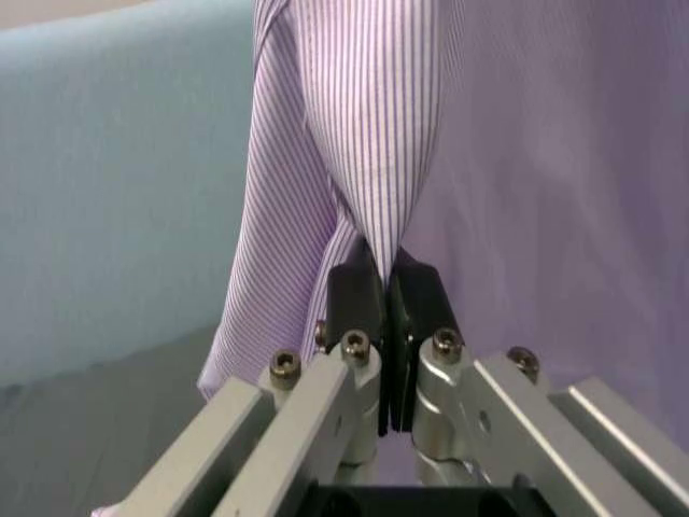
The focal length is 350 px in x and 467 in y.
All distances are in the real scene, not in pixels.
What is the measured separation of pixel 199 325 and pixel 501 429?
1.920 feet

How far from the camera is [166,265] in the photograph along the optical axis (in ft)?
1.808

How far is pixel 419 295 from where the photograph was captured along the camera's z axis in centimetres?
11.2

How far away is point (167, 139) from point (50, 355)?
33.1 centimetres

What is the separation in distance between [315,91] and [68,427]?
52.7 cm

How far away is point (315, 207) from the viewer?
0.478 ft

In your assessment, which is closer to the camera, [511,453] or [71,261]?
[511,453]

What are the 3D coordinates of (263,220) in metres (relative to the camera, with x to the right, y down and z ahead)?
(-0.033, -0.013, 0.146)

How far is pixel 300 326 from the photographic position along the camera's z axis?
0.160 meters

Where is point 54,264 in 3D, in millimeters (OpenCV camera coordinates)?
(-432, 4, 518)

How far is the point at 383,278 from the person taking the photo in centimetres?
12.4

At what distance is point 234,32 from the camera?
1.572ft

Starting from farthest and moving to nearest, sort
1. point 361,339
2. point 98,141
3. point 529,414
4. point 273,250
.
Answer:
point 98,141 > point 273,250 > point 361,339 > point 529,414

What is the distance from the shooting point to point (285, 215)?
0.146 metres

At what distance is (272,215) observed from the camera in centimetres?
14.6

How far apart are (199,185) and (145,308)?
0.180m

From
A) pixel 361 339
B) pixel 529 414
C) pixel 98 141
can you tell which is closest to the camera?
pixel 529 414

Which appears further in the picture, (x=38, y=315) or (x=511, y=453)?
(x=38, y=315)

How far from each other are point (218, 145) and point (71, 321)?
316mm

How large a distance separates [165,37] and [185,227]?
20.2 centimetres

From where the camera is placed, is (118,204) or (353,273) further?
(118,204)

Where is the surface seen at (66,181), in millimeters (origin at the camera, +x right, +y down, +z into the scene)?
(-392, -85, 491)

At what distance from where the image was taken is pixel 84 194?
501mm
